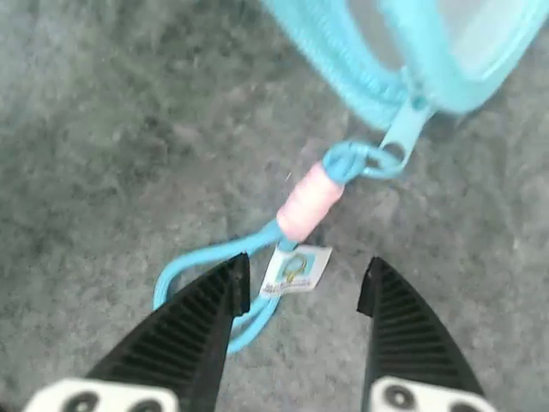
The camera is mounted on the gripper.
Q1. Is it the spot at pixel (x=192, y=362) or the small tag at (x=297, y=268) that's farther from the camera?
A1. the small tag at (x=297, y=268)

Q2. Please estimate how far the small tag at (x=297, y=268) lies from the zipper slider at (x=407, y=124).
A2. 8.1 cm

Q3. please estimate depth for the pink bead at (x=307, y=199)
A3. 16.3 cm

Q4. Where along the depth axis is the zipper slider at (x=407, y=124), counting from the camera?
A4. 16.2 cm

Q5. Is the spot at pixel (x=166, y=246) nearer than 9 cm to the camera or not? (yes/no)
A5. no

